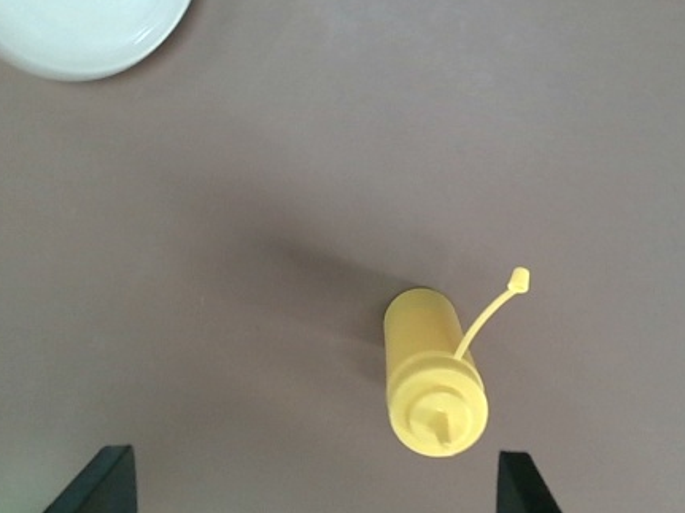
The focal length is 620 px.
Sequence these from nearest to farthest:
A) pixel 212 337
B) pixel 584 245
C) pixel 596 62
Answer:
pixel 596 62 → pixel 584 245 → pixel 212 337

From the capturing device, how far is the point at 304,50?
487 millimetres

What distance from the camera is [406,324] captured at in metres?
0.459

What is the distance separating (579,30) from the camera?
0.473 metres

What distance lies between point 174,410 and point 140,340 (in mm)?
73

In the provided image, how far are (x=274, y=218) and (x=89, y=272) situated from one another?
0.171m

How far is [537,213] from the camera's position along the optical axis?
512mm

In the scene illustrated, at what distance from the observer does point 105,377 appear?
0.570m

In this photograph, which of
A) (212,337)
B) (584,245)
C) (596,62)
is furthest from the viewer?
(212,337)

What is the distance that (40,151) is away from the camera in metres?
0.519

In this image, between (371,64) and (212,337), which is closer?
(371,64)

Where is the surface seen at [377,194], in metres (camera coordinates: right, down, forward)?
(0.030, -0.052, 0.513)

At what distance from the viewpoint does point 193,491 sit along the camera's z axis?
59.7 cm

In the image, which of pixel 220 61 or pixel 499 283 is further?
pixel 499 283

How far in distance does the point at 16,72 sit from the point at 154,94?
0.114m

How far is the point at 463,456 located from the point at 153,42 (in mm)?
448

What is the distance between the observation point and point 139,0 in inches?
18.79

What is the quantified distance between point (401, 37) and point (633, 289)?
0.959 ft

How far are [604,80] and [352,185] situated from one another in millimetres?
221

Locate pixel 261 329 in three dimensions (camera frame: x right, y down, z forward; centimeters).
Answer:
(-7.1, 6.4, 55.0)

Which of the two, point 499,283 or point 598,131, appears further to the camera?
point 499,283

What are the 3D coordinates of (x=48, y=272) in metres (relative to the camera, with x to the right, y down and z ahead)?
(-0.258, 0.014, 0.547)

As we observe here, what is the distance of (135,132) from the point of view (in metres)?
0.511
